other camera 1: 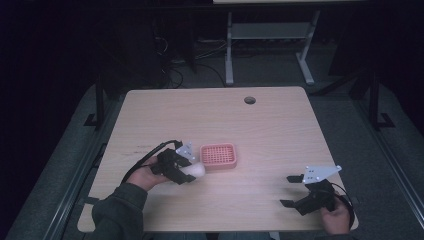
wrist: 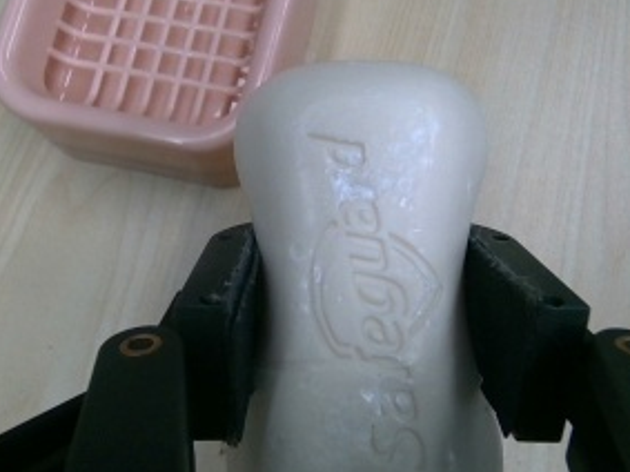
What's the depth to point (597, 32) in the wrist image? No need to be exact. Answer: about 17 centimetres
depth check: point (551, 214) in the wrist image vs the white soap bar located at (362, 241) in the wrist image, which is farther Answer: point (551, 214) in the wrist image
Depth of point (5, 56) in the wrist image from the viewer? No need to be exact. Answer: about 14 centimetres
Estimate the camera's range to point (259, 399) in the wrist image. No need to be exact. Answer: about 8 centimetres
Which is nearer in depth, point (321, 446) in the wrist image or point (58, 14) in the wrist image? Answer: point (321, 446) in the wrist image
